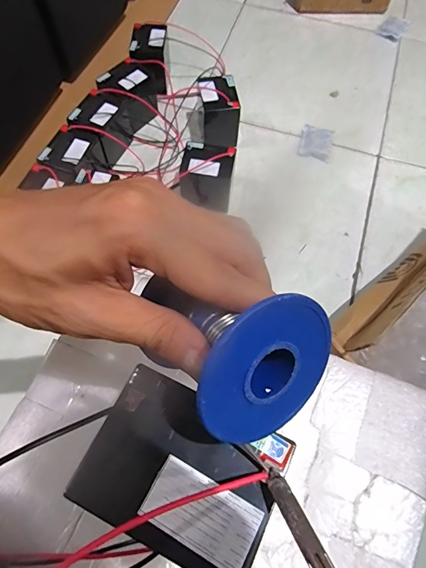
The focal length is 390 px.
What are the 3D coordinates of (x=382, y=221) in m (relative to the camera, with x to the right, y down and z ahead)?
(0.315, -0.115, 0.731)

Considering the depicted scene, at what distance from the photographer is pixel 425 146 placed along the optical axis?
806 millimetres

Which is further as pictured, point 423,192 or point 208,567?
point 423,192

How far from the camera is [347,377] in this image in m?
0.298

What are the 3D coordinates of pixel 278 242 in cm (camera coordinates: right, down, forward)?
(11.7, -7.5, 71.0)

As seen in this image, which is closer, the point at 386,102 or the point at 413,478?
the point at 413,478

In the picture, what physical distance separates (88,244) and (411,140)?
0.853 metres

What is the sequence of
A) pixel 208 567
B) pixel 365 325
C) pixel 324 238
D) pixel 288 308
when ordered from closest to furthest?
pixel 288 308, pixel 208 567, pixel 365 325, pixel 324 238

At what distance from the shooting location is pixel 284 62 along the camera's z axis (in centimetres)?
89.9

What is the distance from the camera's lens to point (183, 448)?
18.9 cm

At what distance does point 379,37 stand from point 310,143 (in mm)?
394

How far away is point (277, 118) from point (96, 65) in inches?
16.73

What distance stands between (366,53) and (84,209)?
101.1 cm

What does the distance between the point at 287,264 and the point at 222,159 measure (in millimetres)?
211

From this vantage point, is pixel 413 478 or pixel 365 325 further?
pixel 365 325

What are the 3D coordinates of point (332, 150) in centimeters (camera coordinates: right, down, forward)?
(23.8, -26.7, 78.6)

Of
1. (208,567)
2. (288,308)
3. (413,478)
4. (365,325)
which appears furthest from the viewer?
(365,325)

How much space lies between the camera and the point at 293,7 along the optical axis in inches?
38.42

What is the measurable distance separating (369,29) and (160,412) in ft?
3.573

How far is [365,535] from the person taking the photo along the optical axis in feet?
0.846

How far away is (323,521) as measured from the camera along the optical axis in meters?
0.261

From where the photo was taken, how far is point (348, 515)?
0.864 ft

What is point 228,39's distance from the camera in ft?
3.052
